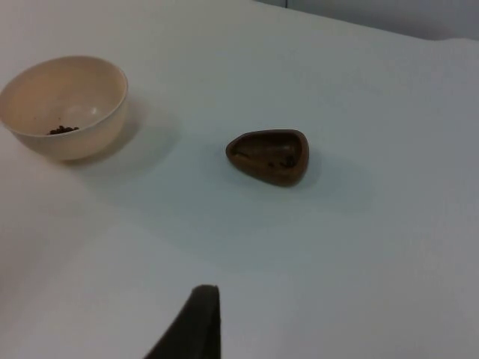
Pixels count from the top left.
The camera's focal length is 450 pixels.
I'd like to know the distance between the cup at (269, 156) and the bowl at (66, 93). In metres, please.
0.275
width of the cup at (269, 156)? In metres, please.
0.092
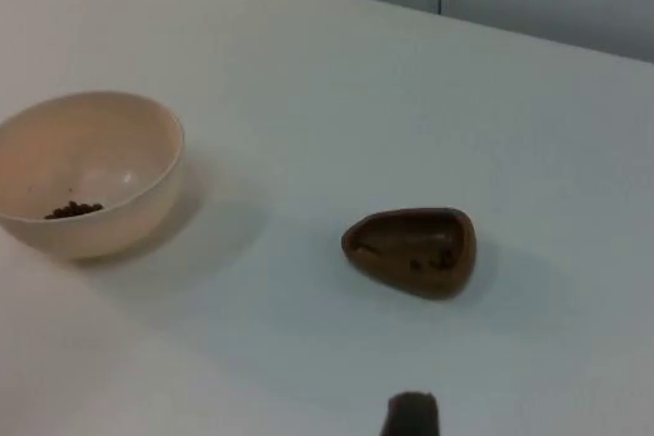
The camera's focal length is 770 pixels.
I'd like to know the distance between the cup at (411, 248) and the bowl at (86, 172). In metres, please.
0.269
